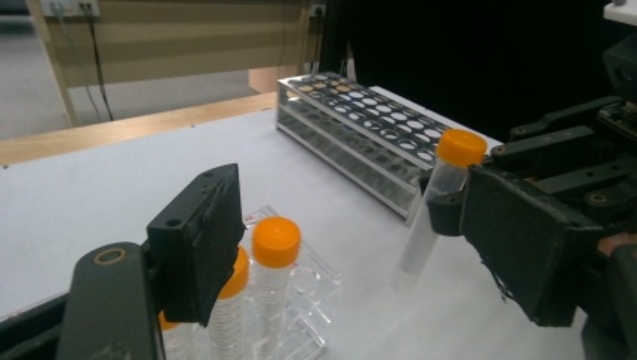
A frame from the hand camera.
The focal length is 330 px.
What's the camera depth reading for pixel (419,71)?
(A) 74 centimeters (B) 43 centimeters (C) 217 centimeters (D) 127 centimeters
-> D
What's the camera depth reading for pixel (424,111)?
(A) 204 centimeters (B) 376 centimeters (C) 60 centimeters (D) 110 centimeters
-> C
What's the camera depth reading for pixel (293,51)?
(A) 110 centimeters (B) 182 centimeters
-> B
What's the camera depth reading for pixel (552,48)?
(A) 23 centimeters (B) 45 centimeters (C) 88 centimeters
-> C
